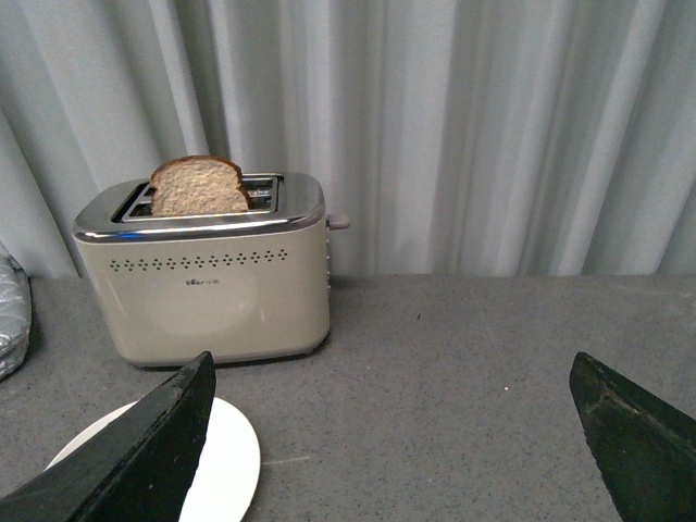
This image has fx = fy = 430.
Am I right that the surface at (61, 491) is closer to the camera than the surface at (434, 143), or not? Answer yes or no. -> Yes
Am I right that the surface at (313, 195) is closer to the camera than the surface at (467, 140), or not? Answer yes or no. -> Yes
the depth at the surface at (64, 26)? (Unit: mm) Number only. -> 492
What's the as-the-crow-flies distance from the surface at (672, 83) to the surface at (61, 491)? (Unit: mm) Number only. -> 739
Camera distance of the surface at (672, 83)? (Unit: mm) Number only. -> 565
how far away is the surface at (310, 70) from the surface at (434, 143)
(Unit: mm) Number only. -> 187
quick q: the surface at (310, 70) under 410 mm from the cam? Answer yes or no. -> No
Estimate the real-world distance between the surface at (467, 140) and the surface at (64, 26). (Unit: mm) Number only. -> 519
